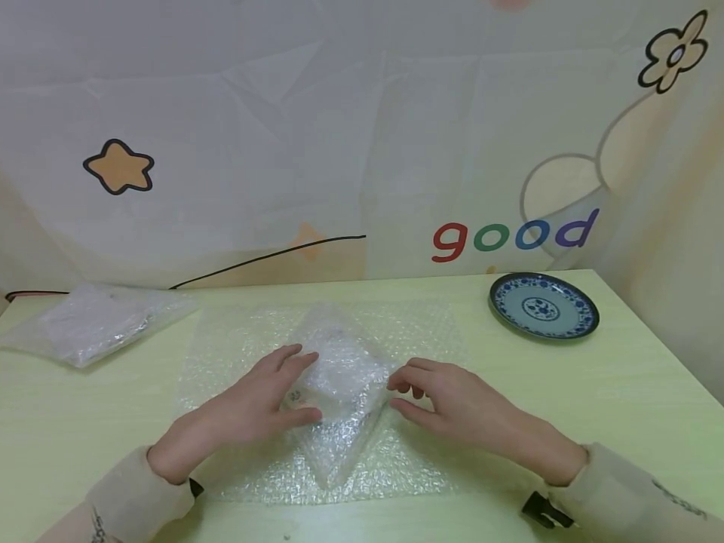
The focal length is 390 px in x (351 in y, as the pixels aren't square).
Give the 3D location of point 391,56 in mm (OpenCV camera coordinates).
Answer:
(32, -276, 457)

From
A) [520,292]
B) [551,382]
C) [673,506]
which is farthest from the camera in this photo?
[520,292]

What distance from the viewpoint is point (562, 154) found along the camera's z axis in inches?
23.05

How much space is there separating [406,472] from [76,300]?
543mm

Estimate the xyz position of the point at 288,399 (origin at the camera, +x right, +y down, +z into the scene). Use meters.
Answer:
(-0.091, 0.174, 0.464)

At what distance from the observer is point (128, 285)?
2.006 feet

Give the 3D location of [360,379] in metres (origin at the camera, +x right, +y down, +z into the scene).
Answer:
(-0.003, 0.146, 0.474)

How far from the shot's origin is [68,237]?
0.521 metres

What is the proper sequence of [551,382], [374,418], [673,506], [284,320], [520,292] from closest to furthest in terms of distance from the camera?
[673,506] < [374,418] < [551,382] < [284,320] < [520,292]

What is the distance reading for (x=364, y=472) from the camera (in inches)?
16.82

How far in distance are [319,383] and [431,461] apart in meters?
0.154

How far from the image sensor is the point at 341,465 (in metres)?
0.424

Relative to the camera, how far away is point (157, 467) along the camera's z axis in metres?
0.308

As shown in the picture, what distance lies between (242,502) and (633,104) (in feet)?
2.323

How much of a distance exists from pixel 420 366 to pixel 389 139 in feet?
1.071

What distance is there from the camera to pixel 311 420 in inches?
16.69

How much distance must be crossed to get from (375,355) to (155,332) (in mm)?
329

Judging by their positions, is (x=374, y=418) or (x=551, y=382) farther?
(x=551, y=382)

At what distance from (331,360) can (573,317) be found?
0.378 m

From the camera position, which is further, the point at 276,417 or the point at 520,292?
the point at 520,292

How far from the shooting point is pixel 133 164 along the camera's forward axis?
1.572ft

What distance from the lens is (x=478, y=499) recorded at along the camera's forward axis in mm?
415

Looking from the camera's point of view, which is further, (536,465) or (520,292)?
(520,292)
